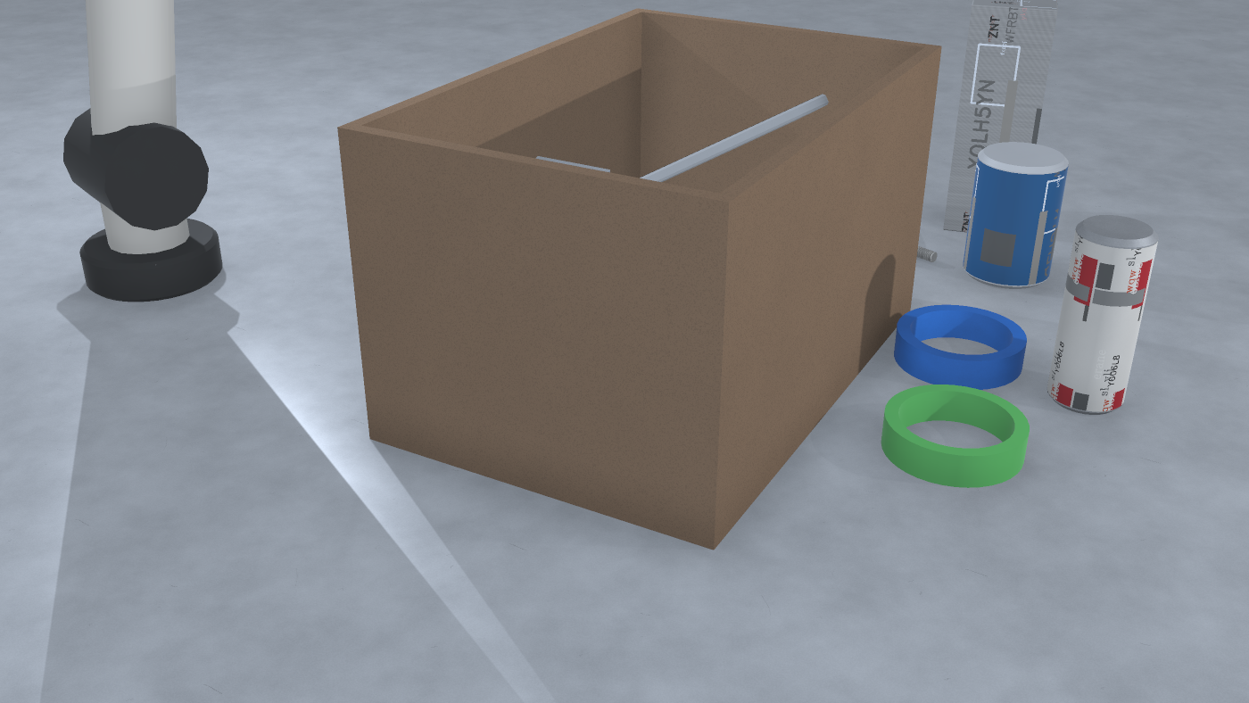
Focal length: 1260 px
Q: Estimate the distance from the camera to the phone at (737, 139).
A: Its depth is about 84.8 centimeters.
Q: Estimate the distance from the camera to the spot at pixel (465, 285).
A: Its depth is about 76.4 centimeters.
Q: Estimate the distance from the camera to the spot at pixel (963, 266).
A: Its depth is about 111.5 centimeters.
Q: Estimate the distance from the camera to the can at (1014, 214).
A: Its depth is about 105.4 centimeters.
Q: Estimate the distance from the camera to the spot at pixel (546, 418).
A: Its depth is about 77.6 centimeters.
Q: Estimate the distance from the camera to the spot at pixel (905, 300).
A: Its depth is about 102.4 centimeters.
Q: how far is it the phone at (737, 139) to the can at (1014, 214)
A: The distance is about 32.5 centimeters.
